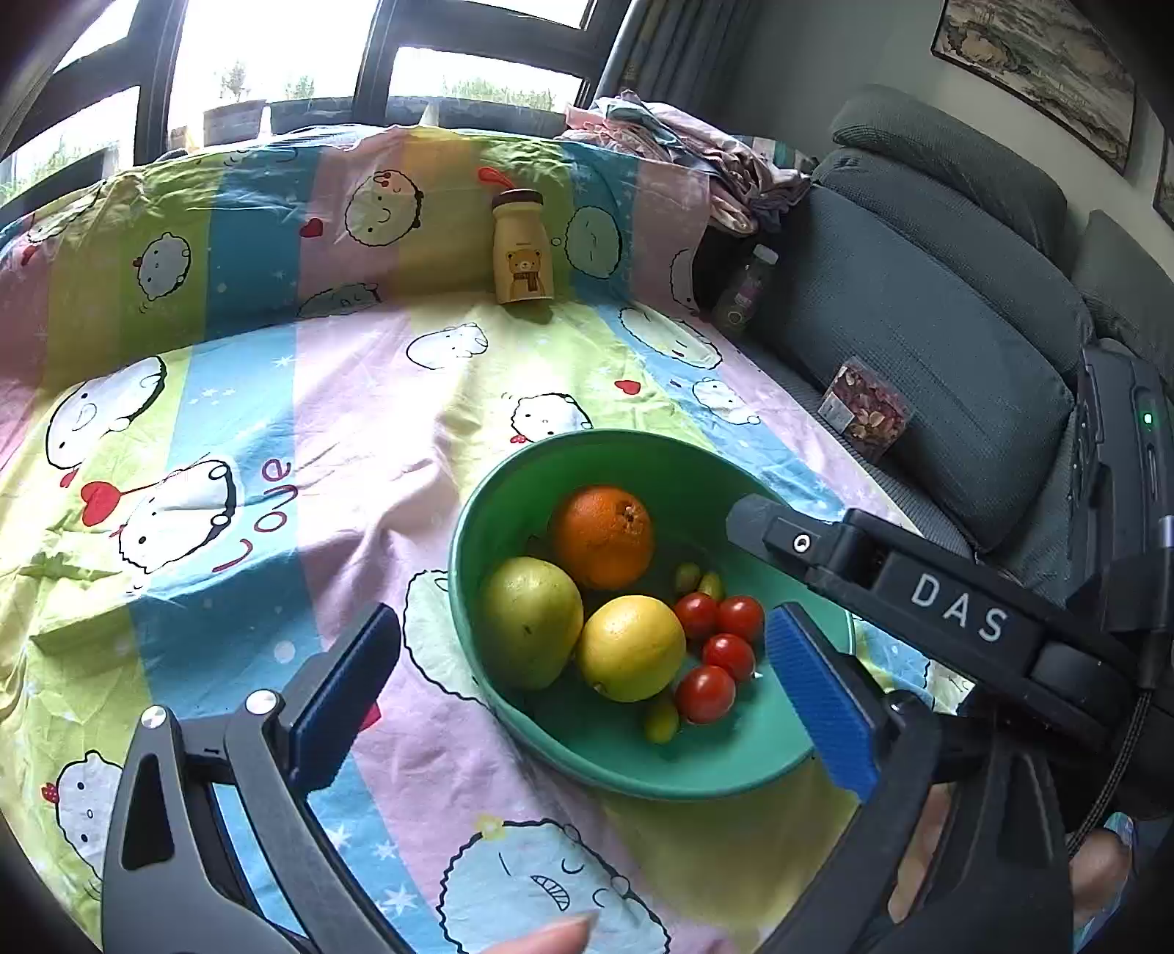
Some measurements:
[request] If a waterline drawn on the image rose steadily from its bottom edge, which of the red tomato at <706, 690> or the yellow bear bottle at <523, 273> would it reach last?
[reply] the yellow bear bottle
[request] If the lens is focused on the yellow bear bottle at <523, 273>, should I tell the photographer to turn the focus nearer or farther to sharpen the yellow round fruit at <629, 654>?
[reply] nearer
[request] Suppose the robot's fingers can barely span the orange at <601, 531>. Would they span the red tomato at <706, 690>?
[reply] yes
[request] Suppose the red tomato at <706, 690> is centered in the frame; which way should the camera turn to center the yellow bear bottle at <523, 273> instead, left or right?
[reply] left
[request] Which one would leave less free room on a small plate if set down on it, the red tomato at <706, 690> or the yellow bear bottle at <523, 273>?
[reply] the yellow bear bottle
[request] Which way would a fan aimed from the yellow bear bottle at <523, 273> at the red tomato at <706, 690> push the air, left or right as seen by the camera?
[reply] right
